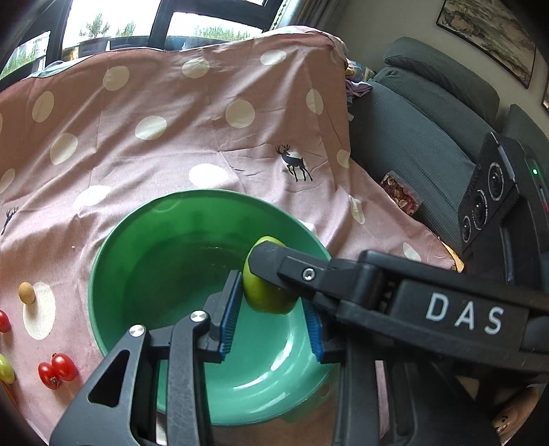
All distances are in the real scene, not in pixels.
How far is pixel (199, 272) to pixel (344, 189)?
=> 39.4 cm
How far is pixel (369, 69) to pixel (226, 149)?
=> 86.6 cm
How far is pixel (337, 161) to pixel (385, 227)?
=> 20.9 cm
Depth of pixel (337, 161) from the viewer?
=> 51.6 cm
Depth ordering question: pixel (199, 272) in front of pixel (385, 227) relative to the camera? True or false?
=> True
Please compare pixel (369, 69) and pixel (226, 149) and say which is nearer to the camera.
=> Pixel (226, 149)
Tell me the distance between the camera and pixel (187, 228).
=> 21.8 cm
